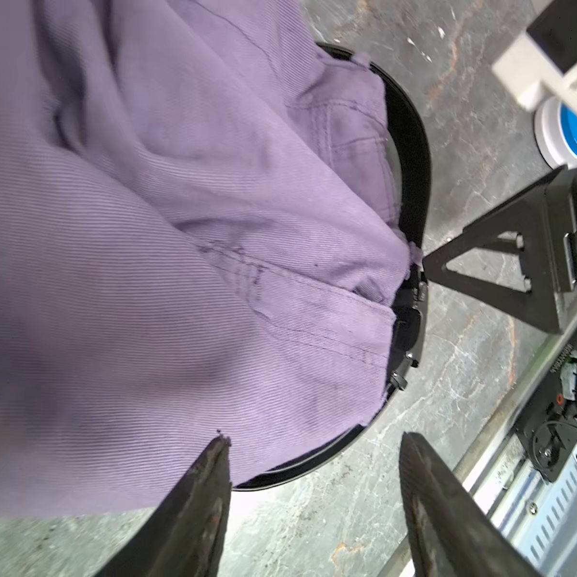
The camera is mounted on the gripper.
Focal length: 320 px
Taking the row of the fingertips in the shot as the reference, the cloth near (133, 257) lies above it.
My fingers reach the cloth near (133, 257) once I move 8.2 centimeters to the left, 3.0 centimeters up and 6.9 centimeters forward.
